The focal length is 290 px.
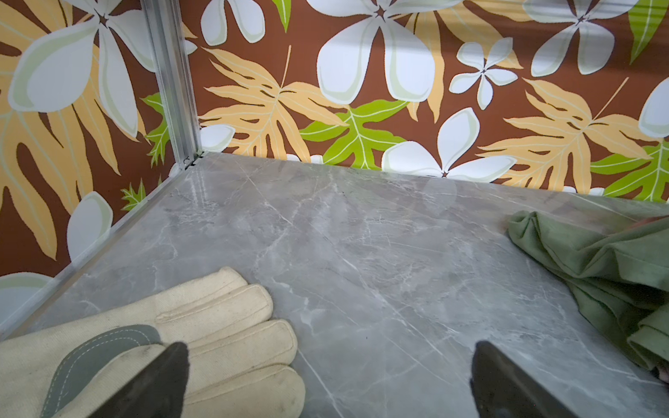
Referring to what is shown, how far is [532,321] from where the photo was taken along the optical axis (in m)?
0.279

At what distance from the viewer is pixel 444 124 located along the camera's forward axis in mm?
484

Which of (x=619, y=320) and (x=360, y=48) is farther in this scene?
(x=360, y=48)

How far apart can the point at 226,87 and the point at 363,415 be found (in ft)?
1.564

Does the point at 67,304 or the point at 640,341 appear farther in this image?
the point at 67,304

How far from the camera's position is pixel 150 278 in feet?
0.919

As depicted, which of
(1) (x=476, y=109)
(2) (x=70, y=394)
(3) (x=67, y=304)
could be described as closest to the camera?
(2) (x=70, y=394)

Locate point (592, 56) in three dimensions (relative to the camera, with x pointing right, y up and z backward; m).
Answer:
(0.373, 0.208, -0.412)

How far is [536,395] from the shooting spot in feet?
0.234

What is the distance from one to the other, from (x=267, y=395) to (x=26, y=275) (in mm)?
294

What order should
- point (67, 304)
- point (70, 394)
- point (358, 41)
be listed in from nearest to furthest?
1. point (70, 394)
2. point (67, 304)
3. point (358, 41)

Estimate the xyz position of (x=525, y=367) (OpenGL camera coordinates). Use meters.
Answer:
(0.158, -0.121, -0.243)

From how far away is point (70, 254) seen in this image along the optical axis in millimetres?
337

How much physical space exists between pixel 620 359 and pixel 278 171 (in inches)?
17.13

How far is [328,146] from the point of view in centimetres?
52.3

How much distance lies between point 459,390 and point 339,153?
1.275ft

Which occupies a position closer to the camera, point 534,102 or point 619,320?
point 619,320

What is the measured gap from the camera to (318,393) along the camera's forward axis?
21.4cm

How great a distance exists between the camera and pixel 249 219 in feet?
1.189

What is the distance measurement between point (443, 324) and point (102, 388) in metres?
0.261

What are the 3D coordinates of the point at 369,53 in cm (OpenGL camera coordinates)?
(5.4, 22.5, -43.4)

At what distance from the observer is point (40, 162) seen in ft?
0.943

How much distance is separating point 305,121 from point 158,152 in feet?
0.826
